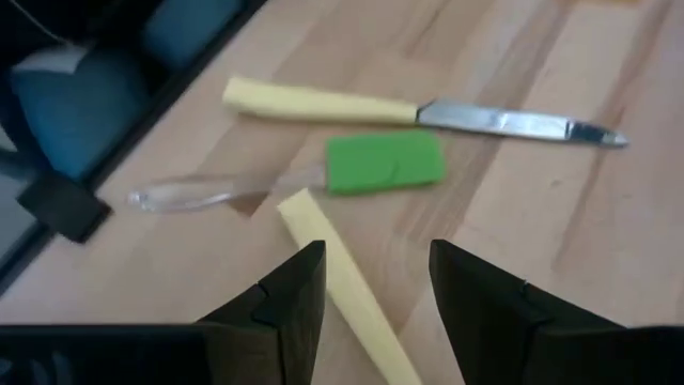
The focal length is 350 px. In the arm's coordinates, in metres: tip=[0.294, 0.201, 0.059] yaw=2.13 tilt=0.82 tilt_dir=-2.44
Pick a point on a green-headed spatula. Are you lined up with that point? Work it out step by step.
Green-headed spatula: pixel (386, 162)
Where the gripper would land if lowered straight down: (384, 288)
Offset right in the image ≈ 0.003 m
Offset up in the image ≈ 0.064 m
Image right, in the arm's axes = (cos(yaw), sin(yaw)) = (cos(2.13), sin(2.13)) = (-0.531, 0.848)
Image up, in the arm's axes = (-sin(yaw), cos(yaw)) = (-0.848, -0.531)
Move = offset right * image right + offset up * image up = 0.003 * (-0.531, 0.848) + 0.064 * (-0.848, -0.531) = (-0.056, -0.031) m
Target = tip + move = (0.294, 0.201) + (-0.056, -0.031) = (0.238, 0.170) m
Distance to move = sqrt((-0.056)^2 + (-0.031)^2) = 0.064 m
Lined up (within 0.02 m)? 0.064 >= 0.02, so no
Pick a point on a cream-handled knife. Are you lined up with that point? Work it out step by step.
Cream-handled knife: pixel (320, 104)
Where the gripper would land if lowered straight down: (384, 288)
Offset right in the image ≈ -0.031 m
Offset up in the image ≈ 0.100 m
Image right, in the arm's axes = (cos(yaw), sin(yaw)) = (cos(2.13), sin(2.13)) = (-0.531, 0.848)
Image up, in the arm's axes = (-sin(yaw), cos(yaw)) = (-0.848, -0.531)
Move = offset right * image right + offset up * image up = -0.031 * (-0.531, 0.848) + 0.100 * (-0.848, -0.531) = (-0.068, -0.079) m
Target = tip + move = (0.294, 0.201) + (-0.068, -0.079) = (0.226, 0.122) m
Distance to move = sqrt((-0.068)^2 + (-0.079)^2) = 0.104 m
Lined up (within 0.02 m)? 0.104 >= 0.02, so no
